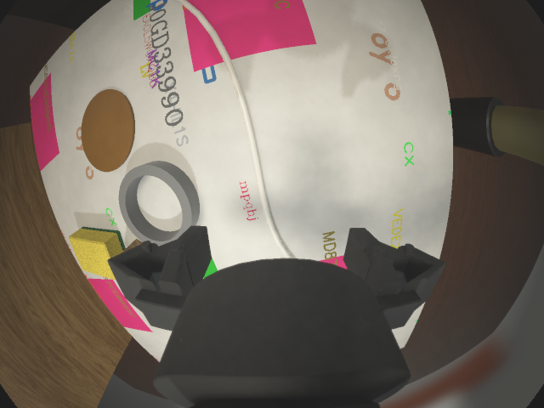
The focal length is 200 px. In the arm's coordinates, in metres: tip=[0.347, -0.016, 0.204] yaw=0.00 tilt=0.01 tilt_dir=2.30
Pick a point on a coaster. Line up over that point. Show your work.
Coaster: pixel (108, 130)
Going straight down, the gripper lands at: (277, 185)
Offset right in the picture: about -0.201 m
Offset up in the picture: about 0.072 m
Picture right, in the arm's axes = (cos(yaw), sin(yaw)) = (cos(0.00), sin(0.00)) = (1.000, 0.000)
Picture up, in the arm's axes = (-sin(yaw), cos(yaw)) = (0.000, 1.000)
Move = offset right * picture right + offset up * picture up = -0.201 * (1.000, 0.000) + 0.072 * (0.000, 1.000) = (-0.201, 0.072) m
Target = tip + move = (0.347, -0.016) + (-0.201, 0.072) = (0.146, 0.056) m
Length of the move = sqrt((-0.201)^2 + 0.072^2) = 0.214 m
Lined up before the move (within 0.02 m)? 0.214 >= 0.02, so no
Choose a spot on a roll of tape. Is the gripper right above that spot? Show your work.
Roll of tape: pixel (178, 186)
Going straight down, the gripper lands at: (277, 185)
Offset right in the picture: about -0.093 m
Offset up in the picture: about 0.006 m
Picture right, in the arm's axes = (cos(yaw), sin(yaw)) = (cos(0.00), sin(0.00)) = (1.000, 0.000)
Picture up, in the arm's axes = (-sin(yaw), cos(yaw)) = (0.000, 1.000)
Move = offset right * picture right + offset up * picture up = -0.093 * (1.000, 0.000) + 0.006 * (0.000, 1.000) = (-0.093, 0.006) m
Target = tip + move = (0.347, -0.016) + (-0.093, 0.006) = (0.254, -0.010) m
Length of the move = sqrt((-0.093)^2 + 0.006^2) = 0.093 m
Lined up (within 0.02 m)? 0.093 >= 0.02, so no
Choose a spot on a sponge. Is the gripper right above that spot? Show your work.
Sponge: pixel (96, 249)
Going straight down, the gripper lands at: (277, 185)
Offset right in the picture: about -0.241 m
Offset up in the picture: about -0.076 m
Picture right, in the arm's axes = (cos(yaw), sin(yaw)) = (cos(0.00), sin(0.00)) = (1.000, 0.000)
Picture up, in the arm's axes = (-sin(yaw), cos(yaw)) = (0.000, 1.000)
Move = offset right * picture right + offset up * picture up = -0.241 * (1.000, 0.000) + (-0.076) * (0.000, 1.000) = (-0.241, -0.076) m
Target = tip + move = (0.347, -0.016) + (-0.241, -0.076) = (0.106, -0.092) m
Length of the move = sqrt((-0.241)^2 + (-0.076)^2) = 0.253 m
Lined up (within 0.02 m)? 0.253 >= 0.02, so no
